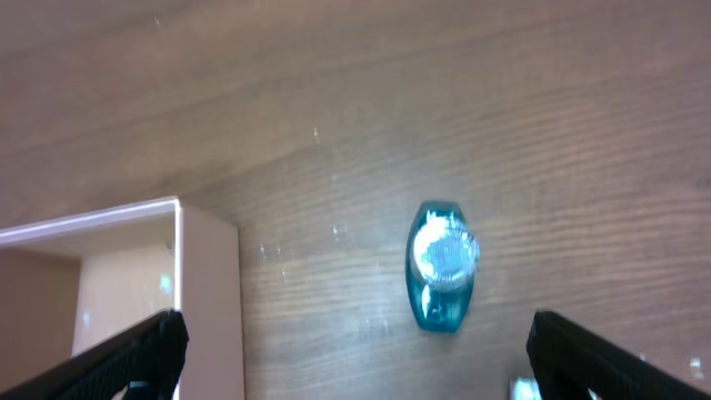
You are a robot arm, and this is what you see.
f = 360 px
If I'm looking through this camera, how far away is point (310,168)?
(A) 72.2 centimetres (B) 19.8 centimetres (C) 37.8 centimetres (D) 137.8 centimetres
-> C
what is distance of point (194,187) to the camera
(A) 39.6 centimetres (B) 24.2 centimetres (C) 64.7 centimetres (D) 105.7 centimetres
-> A
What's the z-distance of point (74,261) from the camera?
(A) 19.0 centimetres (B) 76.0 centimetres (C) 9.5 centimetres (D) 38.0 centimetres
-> D
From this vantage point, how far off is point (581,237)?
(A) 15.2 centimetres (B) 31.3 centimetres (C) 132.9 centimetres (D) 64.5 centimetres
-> B
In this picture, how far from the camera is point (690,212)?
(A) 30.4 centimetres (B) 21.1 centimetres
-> A
